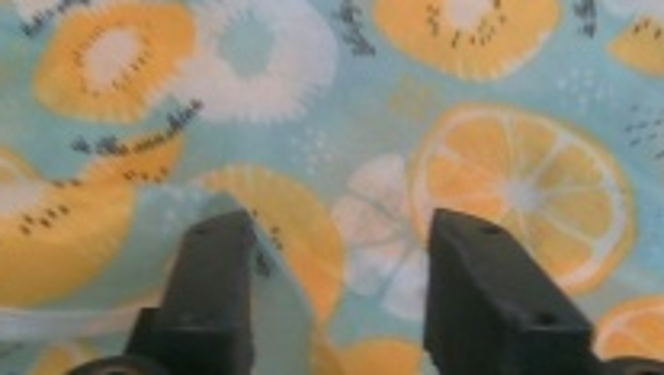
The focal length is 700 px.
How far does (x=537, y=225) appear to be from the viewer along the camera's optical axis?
0.530ft

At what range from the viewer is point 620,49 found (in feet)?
0.62

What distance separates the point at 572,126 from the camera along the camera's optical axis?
17.6 centimetres

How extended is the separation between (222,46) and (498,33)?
7.4cm

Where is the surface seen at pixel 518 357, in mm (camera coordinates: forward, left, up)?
(74, -19, -18)

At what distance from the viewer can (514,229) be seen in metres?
0.16

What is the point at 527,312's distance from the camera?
7.7 centimetres

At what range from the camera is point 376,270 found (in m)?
0.15

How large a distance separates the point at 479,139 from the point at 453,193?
0.66 inches

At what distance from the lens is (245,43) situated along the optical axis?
0.19 meters

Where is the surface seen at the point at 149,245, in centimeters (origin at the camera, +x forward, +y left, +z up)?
(14.1, 3.8, -1.2)

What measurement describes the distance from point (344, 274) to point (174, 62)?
78mm

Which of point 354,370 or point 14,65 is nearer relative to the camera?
point 354,370

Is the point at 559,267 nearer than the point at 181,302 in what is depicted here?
No

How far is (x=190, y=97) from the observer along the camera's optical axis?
0.597 ft

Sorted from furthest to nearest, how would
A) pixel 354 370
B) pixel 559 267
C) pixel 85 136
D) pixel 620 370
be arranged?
1. pixel 85 136
2. pixel 559 267
3. pixel 354 370
4. pixel 620 370

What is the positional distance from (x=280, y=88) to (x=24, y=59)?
2.92 inches

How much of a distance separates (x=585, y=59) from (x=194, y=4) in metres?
0.11

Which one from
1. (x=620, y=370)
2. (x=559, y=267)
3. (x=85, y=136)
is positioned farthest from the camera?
(x=85, y=136)

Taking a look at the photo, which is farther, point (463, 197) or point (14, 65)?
point (14, 65)

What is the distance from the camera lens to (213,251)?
94 mm

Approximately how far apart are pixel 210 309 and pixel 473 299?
0.103 feet

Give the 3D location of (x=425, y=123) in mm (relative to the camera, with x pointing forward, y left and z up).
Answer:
(175, -22, 16)
